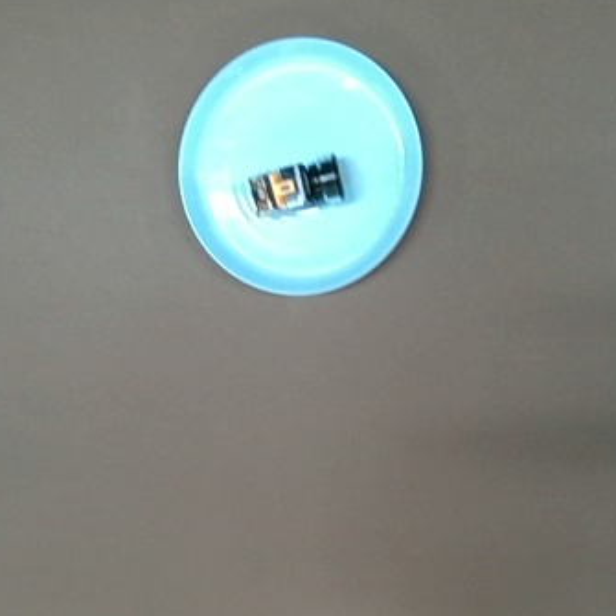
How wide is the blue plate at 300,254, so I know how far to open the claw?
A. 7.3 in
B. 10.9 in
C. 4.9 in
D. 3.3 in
A. 7.3 in
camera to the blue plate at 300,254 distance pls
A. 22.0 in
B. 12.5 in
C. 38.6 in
A. 22.0 in
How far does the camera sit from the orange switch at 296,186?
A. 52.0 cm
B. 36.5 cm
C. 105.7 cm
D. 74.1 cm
A. 52.0 cm
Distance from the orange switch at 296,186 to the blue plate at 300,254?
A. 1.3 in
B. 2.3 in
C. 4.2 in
B. 2.3 in
